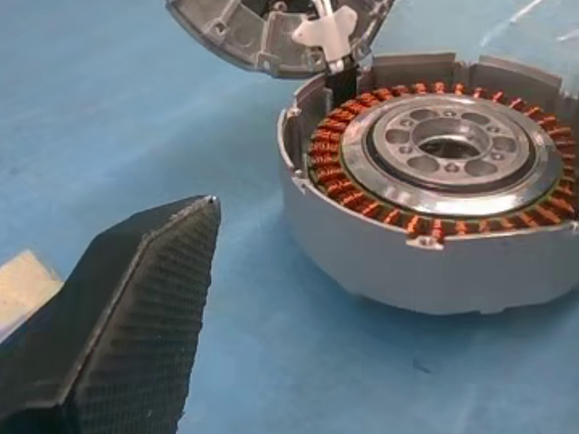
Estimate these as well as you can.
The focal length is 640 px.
Out of point (544, 146) and point (147, 228), the one further from the camera is point (544, 146).
Out of point (262, 212) and point (558, 225), the one further from the camera is point (262, 212).
Point (302, 146) lies at roughly 181 mm from the camera.
Measured from the camera, point (273, 242) is 194 mm away.
The photo places point (289, 268) at a depth of 185 mm.
